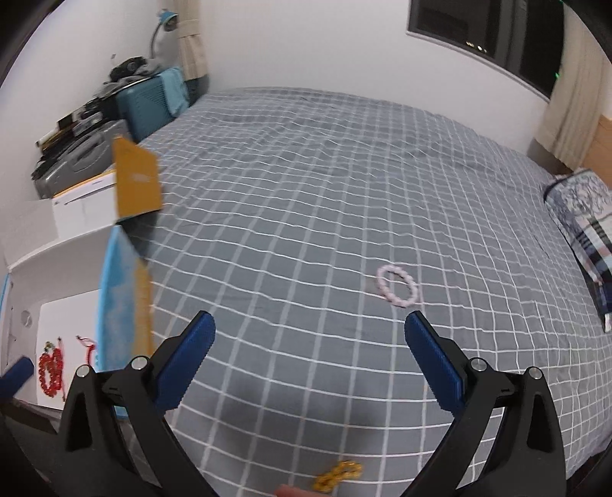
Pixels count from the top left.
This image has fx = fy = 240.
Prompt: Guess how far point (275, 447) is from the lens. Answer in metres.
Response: I'd estimate 0.190 m.

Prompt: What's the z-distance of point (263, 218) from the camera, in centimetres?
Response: The camera is 42.4 cm from point (263, 218).

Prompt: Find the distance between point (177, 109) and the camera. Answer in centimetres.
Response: Close to 84.6 cm.

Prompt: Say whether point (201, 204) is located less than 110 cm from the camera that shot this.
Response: Yes.

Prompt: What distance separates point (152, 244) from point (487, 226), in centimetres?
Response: Roughly 75.2 cm.

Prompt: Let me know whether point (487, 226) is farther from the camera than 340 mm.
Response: Yes.

